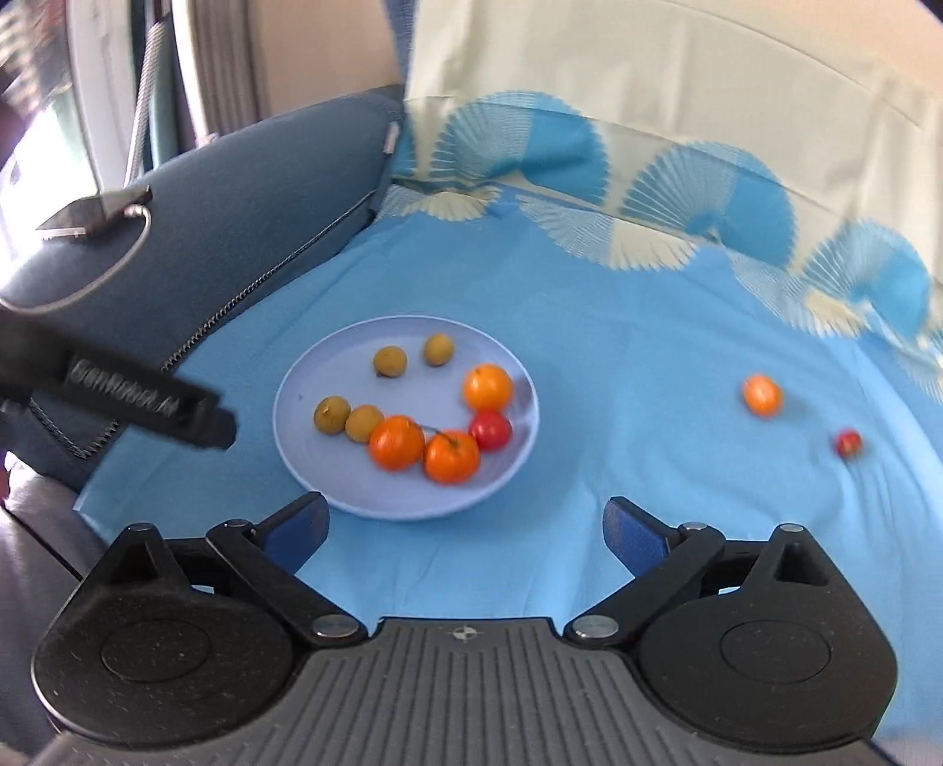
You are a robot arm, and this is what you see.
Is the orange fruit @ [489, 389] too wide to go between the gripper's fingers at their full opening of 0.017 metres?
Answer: yes
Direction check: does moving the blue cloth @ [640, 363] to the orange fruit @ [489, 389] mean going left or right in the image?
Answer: left
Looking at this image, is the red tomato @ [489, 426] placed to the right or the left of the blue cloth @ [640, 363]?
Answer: left
